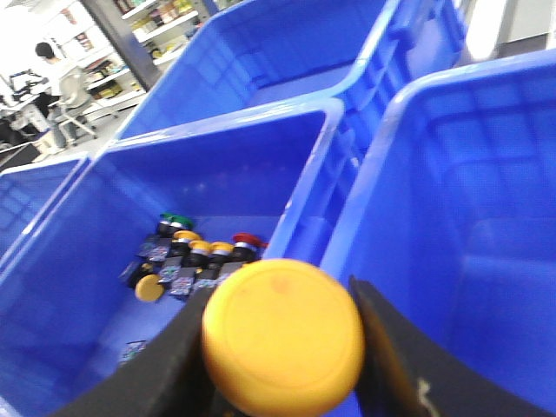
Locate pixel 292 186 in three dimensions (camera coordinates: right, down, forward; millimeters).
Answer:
(20, -14, 492)

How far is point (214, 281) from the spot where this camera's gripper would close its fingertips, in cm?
41.4

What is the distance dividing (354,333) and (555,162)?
29.1 centimetres

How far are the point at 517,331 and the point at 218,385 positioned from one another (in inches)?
12.18

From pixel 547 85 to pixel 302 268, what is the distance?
0.247m

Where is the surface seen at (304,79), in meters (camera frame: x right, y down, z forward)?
(0.053, -0.218, 0.784)

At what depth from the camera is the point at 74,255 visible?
58.9 centimetres

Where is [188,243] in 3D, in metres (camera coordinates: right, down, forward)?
(-0.121, 0.063, 0.599)

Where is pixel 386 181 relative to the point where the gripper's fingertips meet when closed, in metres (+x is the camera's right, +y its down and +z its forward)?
(0.070, -0.043, 0.166)

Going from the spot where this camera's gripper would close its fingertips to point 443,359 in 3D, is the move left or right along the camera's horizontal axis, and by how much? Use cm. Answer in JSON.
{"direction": "right", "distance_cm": 2.7}

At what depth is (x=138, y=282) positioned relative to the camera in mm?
609

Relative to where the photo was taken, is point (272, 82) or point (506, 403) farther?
point (272, 82)

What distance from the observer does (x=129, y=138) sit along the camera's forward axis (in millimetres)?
606

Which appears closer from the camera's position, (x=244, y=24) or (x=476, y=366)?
(x=476, y=366)

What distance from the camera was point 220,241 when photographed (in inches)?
23.57

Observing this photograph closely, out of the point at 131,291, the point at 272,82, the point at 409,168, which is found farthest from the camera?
the point at 272,82

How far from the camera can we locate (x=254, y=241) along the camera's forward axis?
528 mm

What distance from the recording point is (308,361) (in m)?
0.089

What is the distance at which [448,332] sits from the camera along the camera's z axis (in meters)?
0.347

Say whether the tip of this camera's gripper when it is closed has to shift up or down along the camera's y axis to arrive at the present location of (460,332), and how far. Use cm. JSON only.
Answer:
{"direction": "down", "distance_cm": 7.5}

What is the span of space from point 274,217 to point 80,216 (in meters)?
0.270

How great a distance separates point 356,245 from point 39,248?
1.530 feet

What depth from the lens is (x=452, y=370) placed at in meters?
0.072

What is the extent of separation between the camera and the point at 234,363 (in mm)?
88

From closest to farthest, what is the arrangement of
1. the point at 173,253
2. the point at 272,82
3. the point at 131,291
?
the point at 173,253 → the point at 131,291 → the point at 272,82

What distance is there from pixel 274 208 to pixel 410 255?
265 mm

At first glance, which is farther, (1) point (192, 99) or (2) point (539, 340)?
(1) point (192, 99)
